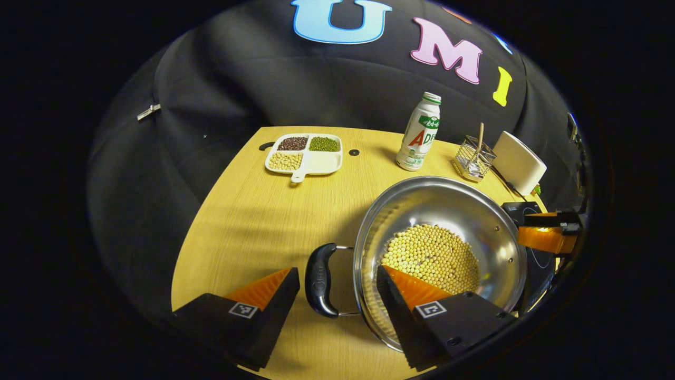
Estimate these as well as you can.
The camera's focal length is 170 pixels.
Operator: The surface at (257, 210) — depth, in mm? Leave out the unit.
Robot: 255
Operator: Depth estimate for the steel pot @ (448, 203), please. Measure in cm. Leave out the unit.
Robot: 23.5
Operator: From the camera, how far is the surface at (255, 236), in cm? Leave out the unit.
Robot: 22.1
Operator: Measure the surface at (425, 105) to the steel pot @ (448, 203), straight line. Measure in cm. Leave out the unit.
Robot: 21.1
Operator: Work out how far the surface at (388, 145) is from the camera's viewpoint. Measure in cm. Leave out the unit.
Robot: 44.7
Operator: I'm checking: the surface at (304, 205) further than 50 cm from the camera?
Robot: No.
